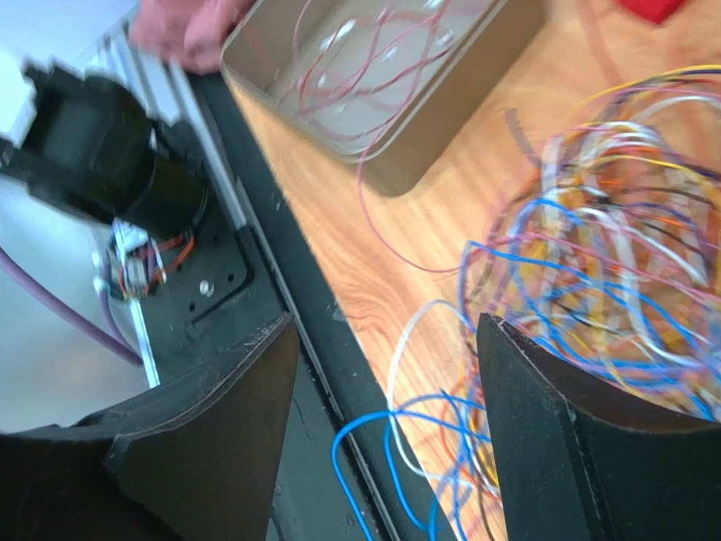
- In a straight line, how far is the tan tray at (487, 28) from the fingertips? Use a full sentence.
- The gap between the jaw tips and the tan tray at (487, 28) is about 229 millimeters.
